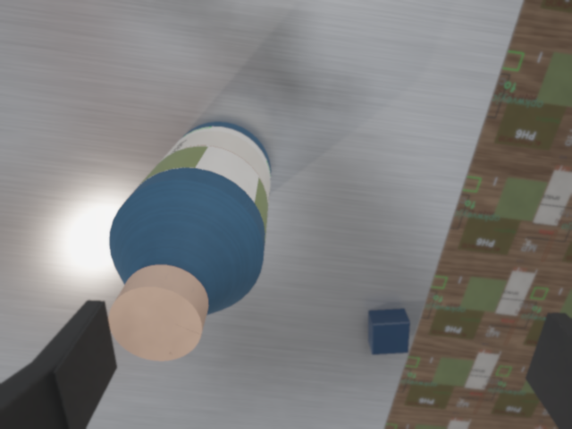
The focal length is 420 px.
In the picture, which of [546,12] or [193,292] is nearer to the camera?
[193,292]

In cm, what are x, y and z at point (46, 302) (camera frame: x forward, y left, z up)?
(32.2, 18.3, -6.8)

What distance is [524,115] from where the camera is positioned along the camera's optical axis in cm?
104.3

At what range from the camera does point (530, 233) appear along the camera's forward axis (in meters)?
1.180

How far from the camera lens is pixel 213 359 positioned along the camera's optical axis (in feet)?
1.134

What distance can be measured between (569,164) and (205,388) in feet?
3.713

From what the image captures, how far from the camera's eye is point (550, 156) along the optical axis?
1087 millimetres

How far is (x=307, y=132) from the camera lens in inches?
10.54

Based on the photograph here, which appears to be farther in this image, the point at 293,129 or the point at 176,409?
the point at 176,409

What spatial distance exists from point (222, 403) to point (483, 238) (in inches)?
40.53

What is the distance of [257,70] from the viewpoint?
25.2cm

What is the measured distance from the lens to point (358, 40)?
0.245 m

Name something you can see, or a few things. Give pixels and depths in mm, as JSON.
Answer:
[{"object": "bottle", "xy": [189, 239], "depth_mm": 152}, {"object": "block", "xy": [388, 331], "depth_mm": 312}]

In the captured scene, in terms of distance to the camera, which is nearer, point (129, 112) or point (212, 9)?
point (212, 9)

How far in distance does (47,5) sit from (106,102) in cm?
5.9

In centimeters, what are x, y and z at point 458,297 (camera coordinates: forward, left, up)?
(126.9, -52.1, -25.0)

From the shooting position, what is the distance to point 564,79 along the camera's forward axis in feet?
3.308

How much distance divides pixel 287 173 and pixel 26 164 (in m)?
0.172
